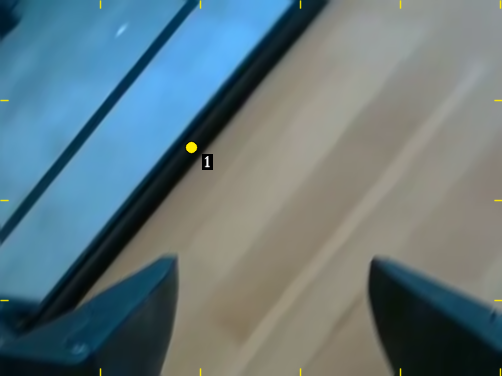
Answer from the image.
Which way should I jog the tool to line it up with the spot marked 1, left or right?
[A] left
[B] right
A
